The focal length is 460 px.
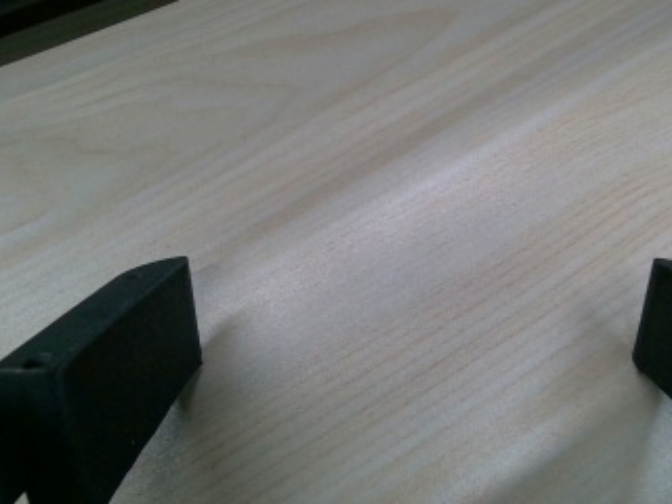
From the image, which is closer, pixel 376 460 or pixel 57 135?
pixel 376 460

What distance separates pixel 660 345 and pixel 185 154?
0.164 meters

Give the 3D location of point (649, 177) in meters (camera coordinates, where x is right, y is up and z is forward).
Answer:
(0.117, 0.028, 0.160)

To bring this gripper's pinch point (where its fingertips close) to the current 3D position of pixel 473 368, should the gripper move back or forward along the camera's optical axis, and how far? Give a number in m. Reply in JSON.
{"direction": "forward", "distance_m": 0.023}

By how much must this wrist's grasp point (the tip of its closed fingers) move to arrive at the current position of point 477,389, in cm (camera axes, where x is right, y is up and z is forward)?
(2.3, -3.3, 2.0)

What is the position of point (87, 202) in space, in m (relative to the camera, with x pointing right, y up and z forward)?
(-0.090, 0.018, 0.172)

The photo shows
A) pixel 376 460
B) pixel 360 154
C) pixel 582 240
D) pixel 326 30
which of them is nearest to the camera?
pixel 376 460

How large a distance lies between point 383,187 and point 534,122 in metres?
0.068

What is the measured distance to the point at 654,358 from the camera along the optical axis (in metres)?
0.095

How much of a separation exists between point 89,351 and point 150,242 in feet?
0.326

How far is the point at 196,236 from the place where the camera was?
16.3cm

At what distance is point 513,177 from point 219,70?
0.130m

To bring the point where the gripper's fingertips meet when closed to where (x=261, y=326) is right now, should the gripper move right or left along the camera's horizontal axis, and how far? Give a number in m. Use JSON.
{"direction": "left", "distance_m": 0.042}

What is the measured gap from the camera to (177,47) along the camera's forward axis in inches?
8.13

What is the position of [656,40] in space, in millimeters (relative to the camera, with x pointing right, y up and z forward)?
(143, 94, 190)

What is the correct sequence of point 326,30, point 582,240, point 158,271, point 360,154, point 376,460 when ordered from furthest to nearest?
1. point 326,30
2. point 360,154
3. point 582,240
4. point 376,460
5. point 158,271

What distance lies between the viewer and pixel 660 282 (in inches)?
3.50

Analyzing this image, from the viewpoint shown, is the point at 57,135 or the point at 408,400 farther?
the point at 57,135

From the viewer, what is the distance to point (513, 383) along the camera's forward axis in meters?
0.132

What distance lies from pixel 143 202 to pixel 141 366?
102 millimetres

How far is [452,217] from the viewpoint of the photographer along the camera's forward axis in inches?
6.24

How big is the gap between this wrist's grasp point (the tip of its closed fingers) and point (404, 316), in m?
0.034

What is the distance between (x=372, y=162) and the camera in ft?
0.563

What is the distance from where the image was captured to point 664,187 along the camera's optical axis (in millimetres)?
157

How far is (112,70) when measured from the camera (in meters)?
0.202

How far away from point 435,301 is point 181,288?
80 mm

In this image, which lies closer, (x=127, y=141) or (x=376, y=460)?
(x=376, y=460)
